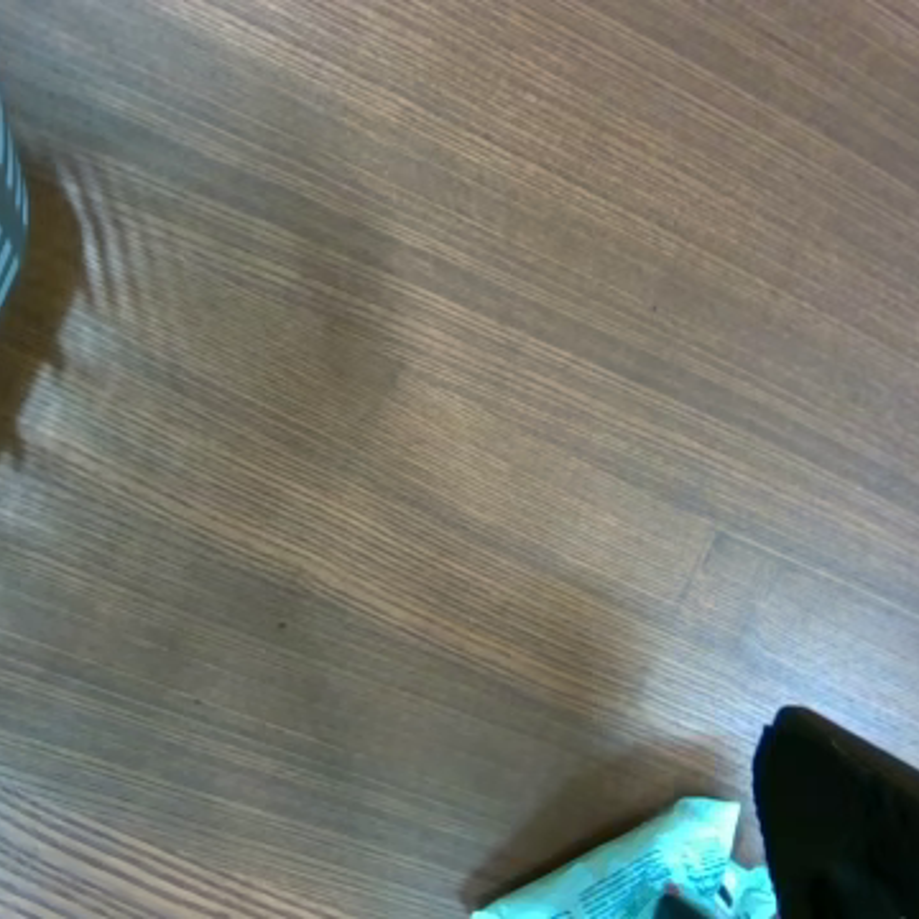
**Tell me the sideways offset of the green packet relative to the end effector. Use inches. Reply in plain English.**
5.5 inches to the right, more or less.

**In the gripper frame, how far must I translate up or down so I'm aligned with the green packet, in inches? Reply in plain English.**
Roughly 9.5 inches down.

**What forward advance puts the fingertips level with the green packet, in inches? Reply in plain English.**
Roughly 7.0 inches.

